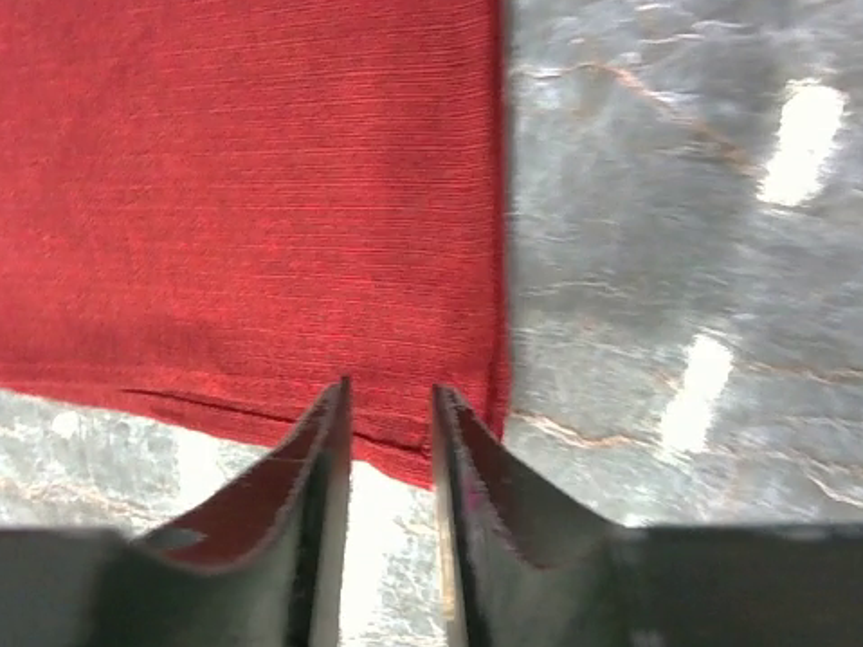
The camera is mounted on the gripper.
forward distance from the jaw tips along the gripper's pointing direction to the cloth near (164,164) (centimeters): 7.4
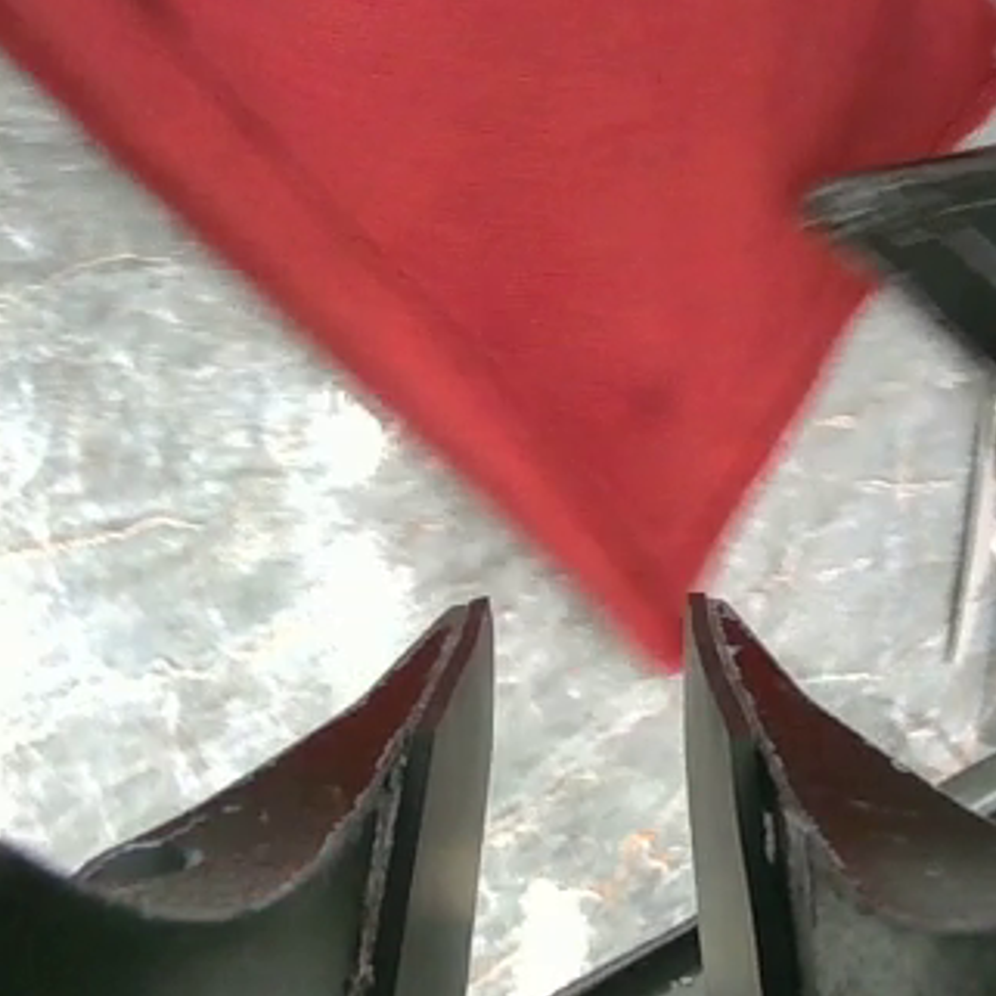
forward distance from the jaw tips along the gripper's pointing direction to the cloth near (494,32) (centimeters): 15.9
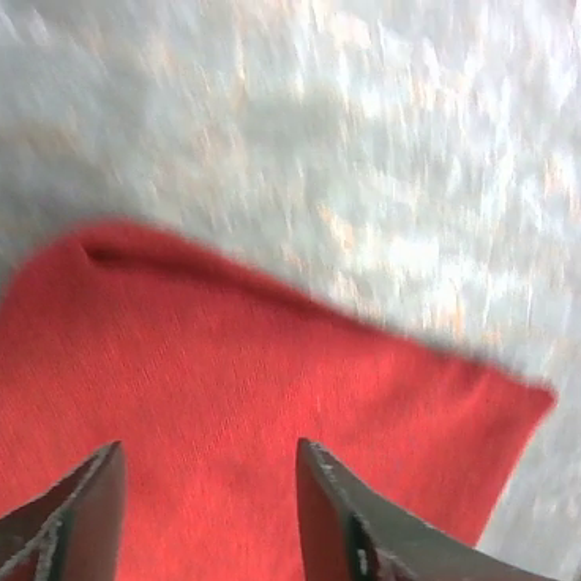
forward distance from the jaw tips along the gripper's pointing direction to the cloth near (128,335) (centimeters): 5.6
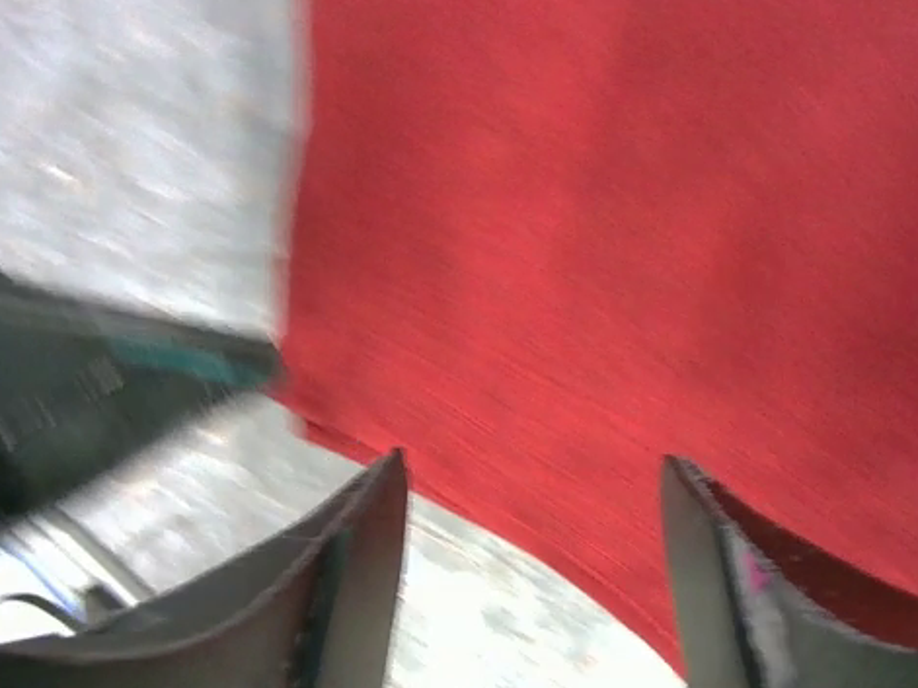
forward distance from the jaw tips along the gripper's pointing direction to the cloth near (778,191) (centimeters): 6.8
